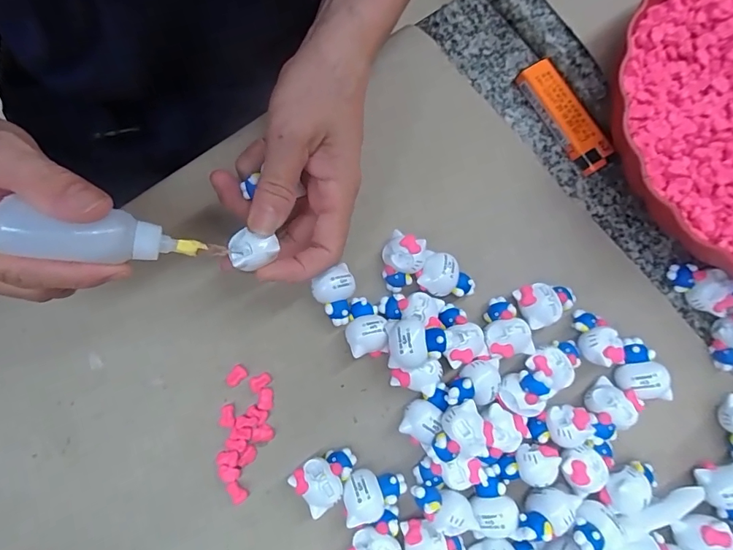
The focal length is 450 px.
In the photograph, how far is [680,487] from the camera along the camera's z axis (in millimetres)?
266

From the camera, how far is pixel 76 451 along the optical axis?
24.7 centimetres

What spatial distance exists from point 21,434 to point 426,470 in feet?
0.746

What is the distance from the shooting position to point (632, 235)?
30.4 centimetres

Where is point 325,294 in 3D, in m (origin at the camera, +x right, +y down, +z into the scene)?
(-0.025, 0.011, 0.259)

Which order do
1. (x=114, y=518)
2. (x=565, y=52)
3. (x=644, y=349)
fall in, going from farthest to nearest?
(x=565, y=52) → (x=644, y=349) → (x=114, y=518)

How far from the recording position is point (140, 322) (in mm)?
260

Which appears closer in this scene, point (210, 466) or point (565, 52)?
point (210, 466)

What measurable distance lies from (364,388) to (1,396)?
8.21 inches

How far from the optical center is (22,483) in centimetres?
23.9

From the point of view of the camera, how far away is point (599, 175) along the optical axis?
0.306m

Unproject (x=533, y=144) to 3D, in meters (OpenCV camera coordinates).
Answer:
(0.110, -0.087, 0.308)

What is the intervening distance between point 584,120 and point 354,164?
6.43 inches

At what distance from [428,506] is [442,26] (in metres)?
0.303

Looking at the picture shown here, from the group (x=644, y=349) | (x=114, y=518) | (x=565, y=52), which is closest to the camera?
(x=114, y=518)

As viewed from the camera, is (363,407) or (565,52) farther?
(565,52)

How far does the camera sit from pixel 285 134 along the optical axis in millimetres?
215

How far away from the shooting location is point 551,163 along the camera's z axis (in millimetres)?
307

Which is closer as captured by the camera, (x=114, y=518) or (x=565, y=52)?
(x=114, y=518)

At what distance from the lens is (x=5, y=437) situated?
242mm

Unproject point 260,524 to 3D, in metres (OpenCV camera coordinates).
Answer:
(-0.060, 0.138, 0.251)

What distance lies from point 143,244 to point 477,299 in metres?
0.189
